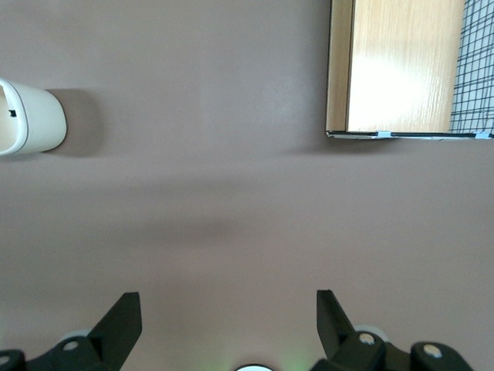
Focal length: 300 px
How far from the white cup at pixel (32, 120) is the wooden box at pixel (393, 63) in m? 0.596 m
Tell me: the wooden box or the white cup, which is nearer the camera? the wooden box
